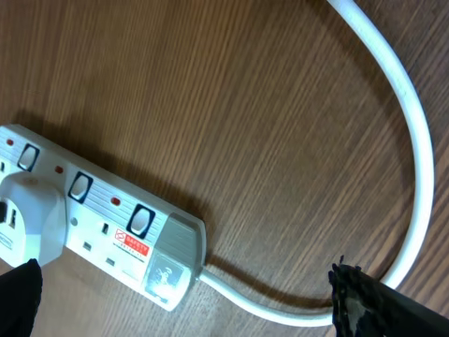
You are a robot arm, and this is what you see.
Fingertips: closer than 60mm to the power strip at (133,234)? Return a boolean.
False
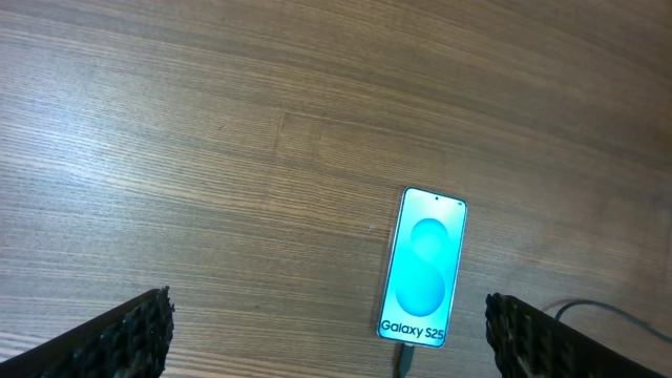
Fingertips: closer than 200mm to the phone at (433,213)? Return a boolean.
False
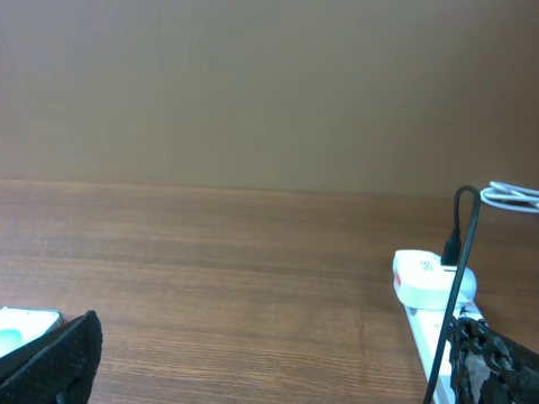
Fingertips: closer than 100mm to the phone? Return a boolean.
False
